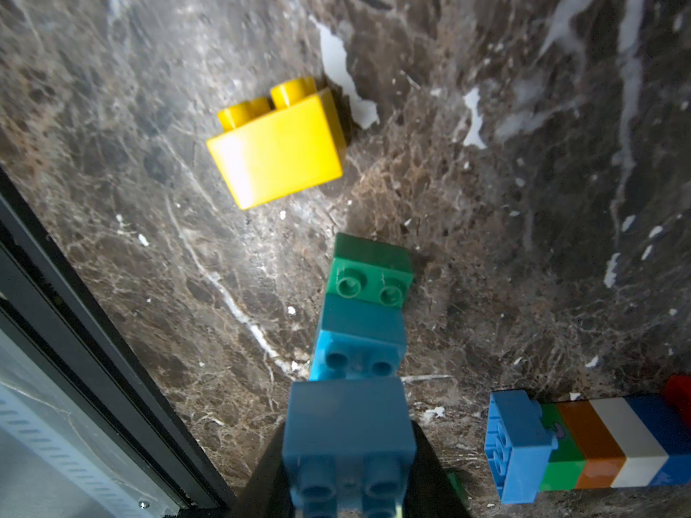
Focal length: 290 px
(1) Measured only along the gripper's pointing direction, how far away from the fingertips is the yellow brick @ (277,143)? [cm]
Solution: Approximately 1.8 cm.
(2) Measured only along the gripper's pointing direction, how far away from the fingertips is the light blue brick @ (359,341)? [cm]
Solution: Approximately 1.7 cm.
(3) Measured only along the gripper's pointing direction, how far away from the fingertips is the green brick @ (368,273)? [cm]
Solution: Approximately 3.3 cm.
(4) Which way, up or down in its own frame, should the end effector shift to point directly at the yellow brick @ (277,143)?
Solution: Move up.
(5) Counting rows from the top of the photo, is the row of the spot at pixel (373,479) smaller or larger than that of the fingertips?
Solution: The row number is larger for the spot at pixel (373,479).
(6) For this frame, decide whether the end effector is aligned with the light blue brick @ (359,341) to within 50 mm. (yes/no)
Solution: Yes.
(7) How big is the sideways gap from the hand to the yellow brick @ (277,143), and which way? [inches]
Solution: That's 0.7 in to the left.
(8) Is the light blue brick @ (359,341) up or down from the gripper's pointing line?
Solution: Move up.
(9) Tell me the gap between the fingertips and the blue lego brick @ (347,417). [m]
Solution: About 0.025 m straight-line.
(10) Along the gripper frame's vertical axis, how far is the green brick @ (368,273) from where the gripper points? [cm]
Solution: It's 3.7 cm up in the gripper's frame.
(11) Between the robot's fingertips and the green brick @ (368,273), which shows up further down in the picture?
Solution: The robot's fingertips are further down in the picture.
